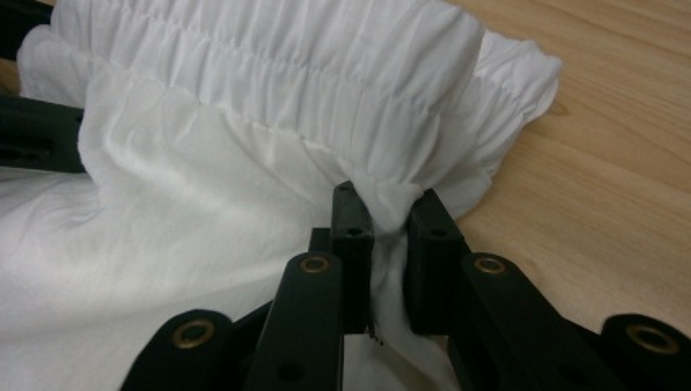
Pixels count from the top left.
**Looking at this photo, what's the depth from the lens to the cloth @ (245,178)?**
Approximately 10.0 cm

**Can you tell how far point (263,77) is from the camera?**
Approximately 10.0 cm

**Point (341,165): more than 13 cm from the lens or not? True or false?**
False

